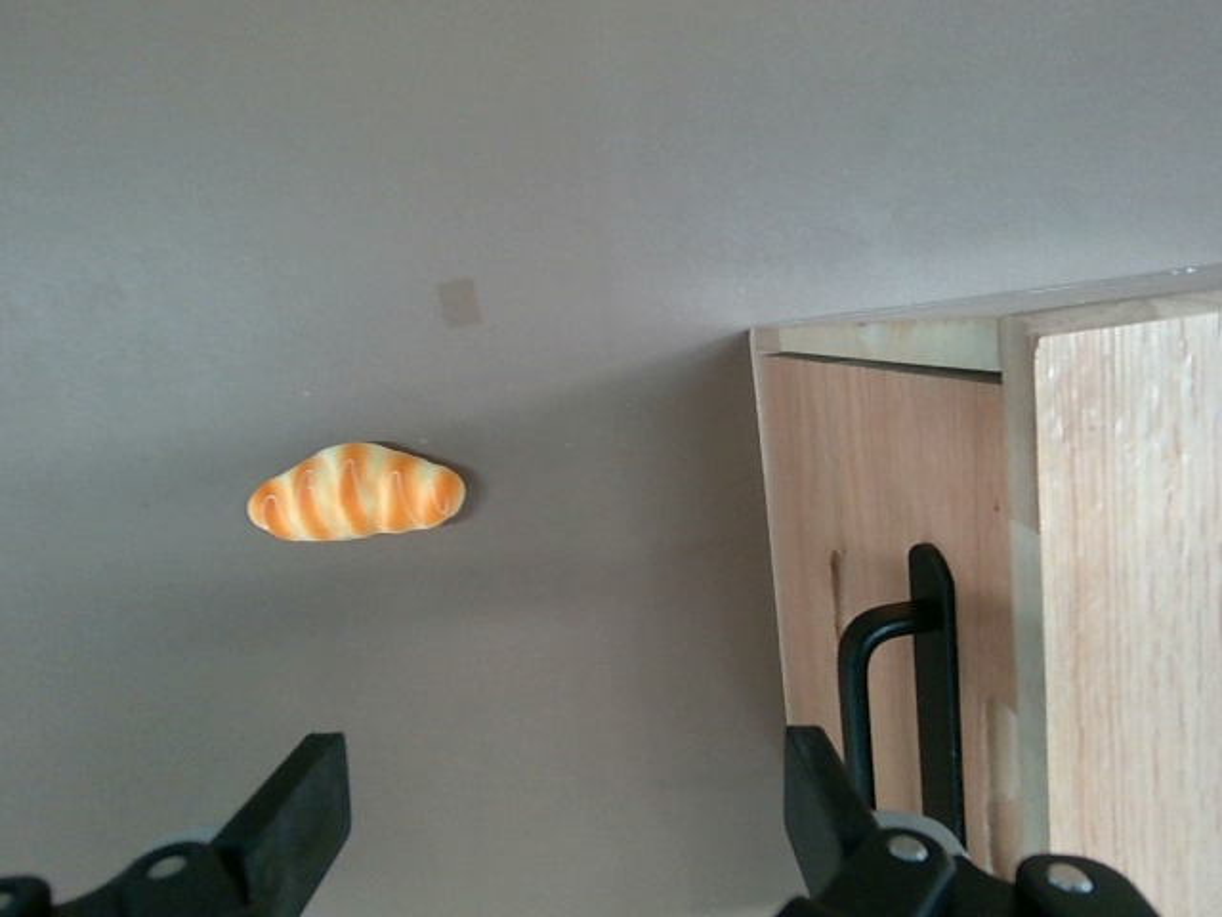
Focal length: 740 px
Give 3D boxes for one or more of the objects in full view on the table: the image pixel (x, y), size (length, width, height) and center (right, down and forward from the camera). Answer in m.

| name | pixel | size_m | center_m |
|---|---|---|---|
| toy bread | [344, 491] | [0.133, 0.058, 0.036] | [-0.163, 0.019, 0.480] |

